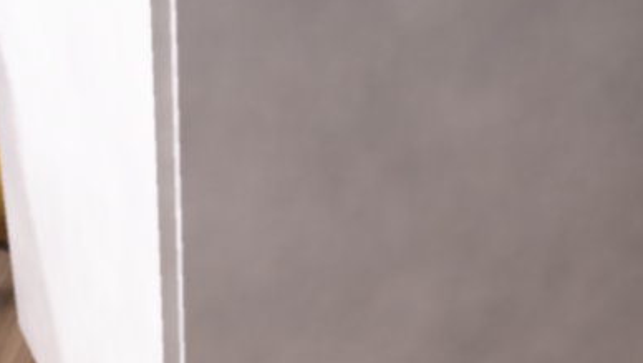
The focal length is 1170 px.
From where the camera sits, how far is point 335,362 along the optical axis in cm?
48.5

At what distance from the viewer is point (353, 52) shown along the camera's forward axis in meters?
0.409

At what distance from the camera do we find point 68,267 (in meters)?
0.563

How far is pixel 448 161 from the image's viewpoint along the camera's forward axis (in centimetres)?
45.7
